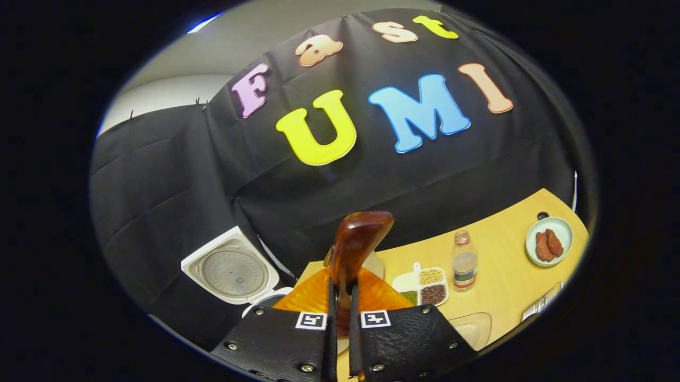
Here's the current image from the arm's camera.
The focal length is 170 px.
Can you tell me whether the small bottle at 464,266 or the spoon at 360,238 is closer to the camera?
Answer: the spoon
Can you tell me whether the spot at pixel 418,183 or the spot at pixel 478,239 is closer to the camera?
Answer: the spot at pixel 478,239
Can you tell me whether the spot at pixel 230,230 or the spot at pixel 333,110 is closer to the camera?
Answer: the spot at pixel 230,230
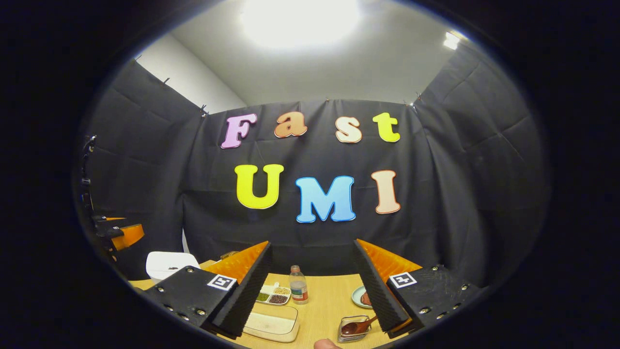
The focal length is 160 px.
Can you tell me whether the spot at pixel 307,67 or the spot at pixel 225,154 is closer to the camera?
Answer: the spot at pixel 225,154
Can you tell me whether the spot at pixel 217,120 or the spot at pixel 223,206 is closer to the camera?
Answer: the spot at pixel 223,206
Can you tell me whether the spot at pixel 189,195 or the spot at pixel 263,105 is closer to the camera?
Answer: the spot at pixel 189,195
